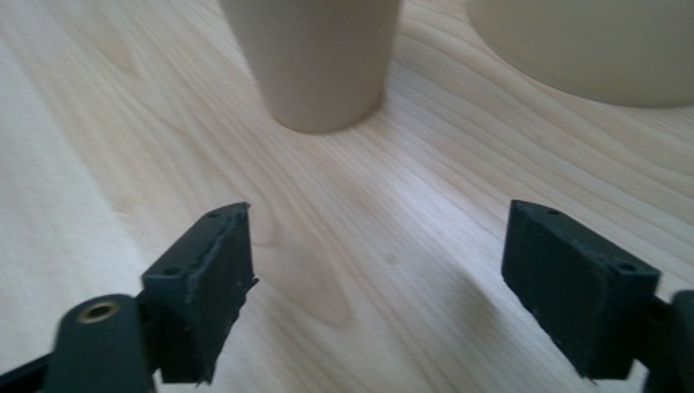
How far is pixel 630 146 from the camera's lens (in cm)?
13.6

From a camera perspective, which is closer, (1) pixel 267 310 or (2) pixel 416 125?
(1) pixel 267 310

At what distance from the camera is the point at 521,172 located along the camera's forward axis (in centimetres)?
13.2

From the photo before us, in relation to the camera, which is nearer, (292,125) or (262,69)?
(262,69)

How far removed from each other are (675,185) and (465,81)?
0.283 ft

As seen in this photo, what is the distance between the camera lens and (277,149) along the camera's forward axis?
14.2 cm

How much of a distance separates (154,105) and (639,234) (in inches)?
7.66

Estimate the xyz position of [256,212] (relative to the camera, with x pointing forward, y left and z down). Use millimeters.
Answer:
(128, 32, 6)

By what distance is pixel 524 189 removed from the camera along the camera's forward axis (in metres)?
0.129

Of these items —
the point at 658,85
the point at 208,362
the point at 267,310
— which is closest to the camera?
the point at 208,362

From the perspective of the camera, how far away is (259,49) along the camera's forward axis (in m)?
0.115

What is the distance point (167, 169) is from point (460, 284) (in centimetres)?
11.6

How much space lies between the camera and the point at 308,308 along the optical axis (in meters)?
0.110

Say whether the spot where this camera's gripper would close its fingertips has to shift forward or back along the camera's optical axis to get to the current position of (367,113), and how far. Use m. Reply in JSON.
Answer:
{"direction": "forward", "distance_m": 0.034}

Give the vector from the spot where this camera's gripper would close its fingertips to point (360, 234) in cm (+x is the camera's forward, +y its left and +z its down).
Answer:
(1.0, 0.4, 0.7)

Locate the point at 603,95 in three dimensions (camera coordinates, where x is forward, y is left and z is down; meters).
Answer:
(0.145, -0.106, -0.041)

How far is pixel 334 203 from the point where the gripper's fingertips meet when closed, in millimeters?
21

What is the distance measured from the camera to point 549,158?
13.5cm

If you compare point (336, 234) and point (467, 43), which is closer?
point (336, 234)

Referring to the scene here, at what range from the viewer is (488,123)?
145 mm

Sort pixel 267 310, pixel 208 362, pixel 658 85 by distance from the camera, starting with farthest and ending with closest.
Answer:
1. pixel 658 85
2. pixel 267 310
3. pixel 208 362

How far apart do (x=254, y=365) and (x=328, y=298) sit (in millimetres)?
28

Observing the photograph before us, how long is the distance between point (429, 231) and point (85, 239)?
0.121 m

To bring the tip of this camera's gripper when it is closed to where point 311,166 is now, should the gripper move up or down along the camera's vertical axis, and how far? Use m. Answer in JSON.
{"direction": "up", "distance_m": 0.018}

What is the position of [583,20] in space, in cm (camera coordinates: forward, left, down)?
(12.9, -8.7, -6.4)

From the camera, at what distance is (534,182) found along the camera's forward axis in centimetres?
13.0

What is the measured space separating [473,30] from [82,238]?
0.625 feet
